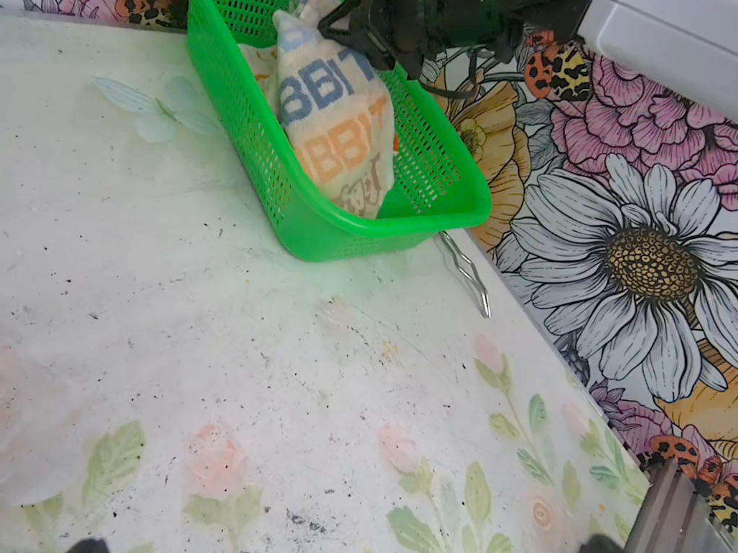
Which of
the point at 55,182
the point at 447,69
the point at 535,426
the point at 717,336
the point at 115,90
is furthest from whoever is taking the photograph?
the point at 447,69

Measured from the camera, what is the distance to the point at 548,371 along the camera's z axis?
0.600 metres

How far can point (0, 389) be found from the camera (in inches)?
10.77

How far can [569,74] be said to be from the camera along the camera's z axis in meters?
0.635

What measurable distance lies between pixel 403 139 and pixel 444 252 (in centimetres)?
14.2

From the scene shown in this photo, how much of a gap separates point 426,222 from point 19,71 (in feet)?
1.218

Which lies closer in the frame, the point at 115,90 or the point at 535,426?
the point at 115,90

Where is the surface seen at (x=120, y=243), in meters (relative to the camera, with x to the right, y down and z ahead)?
(-0.195, -0.024, 0.369)

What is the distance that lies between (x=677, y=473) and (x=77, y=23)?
0.849 meters

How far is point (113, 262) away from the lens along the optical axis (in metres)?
0.357

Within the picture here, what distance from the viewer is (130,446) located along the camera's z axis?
11.65 inches

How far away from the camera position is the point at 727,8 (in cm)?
30.0

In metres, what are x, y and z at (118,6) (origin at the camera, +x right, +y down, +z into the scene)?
(-0.276, -0.277, 0.527)

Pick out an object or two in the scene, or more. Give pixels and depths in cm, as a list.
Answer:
- green basket [426, 224]: 44.0 cm
- cream RABBIT towel [336, 128]: 48.3 cm

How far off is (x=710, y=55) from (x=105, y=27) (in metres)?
0.526

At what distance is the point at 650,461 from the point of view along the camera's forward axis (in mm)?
668

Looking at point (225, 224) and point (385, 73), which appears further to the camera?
point (385, 73)

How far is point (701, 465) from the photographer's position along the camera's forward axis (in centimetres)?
63.2
